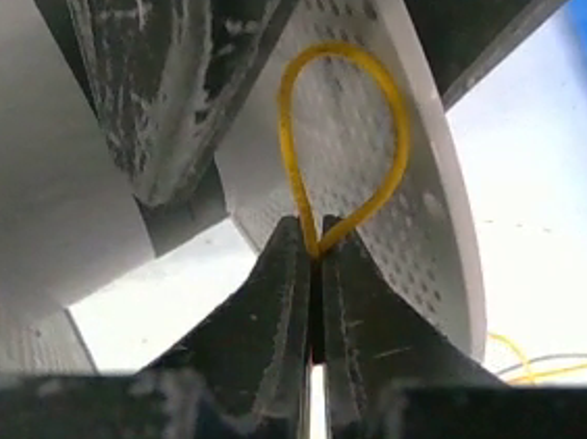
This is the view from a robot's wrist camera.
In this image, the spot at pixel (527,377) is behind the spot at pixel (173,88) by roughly 0.288 metres.
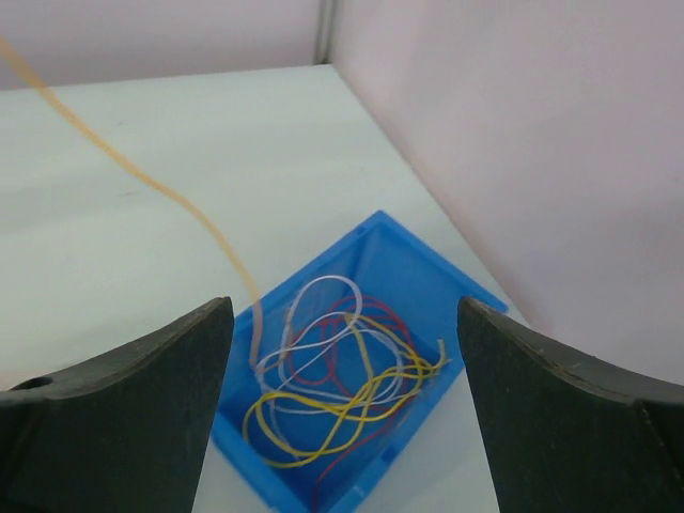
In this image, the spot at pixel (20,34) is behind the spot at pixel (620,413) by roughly 0.521 metres.
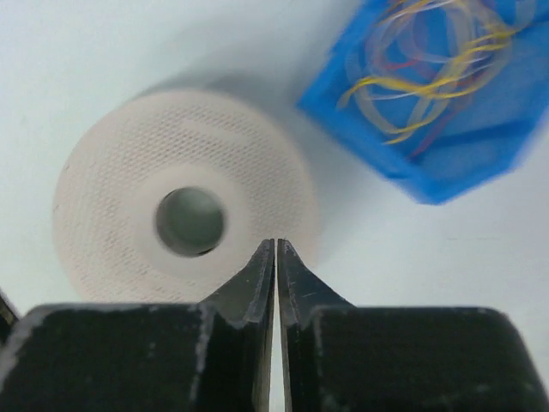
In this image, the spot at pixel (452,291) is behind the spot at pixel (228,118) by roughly 0.104 metres.
